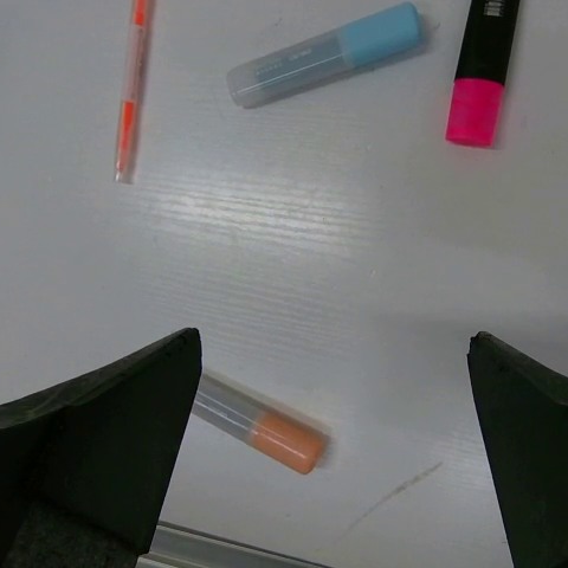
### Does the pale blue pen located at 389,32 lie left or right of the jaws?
Right

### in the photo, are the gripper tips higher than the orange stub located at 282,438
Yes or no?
Yes

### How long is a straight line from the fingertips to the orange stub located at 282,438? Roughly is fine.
Roughly 162 mm

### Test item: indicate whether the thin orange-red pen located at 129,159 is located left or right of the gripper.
Left

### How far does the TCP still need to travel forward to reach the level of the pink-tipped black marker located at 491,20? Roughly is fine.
Roughly 185 mm

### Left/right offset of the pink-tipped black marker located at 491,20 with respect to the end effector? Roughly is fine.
Right 80 mm

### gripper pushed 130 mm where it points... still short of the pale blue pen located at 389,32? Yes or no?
Yes

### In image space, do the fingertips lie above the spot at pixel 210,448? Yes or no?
Yes

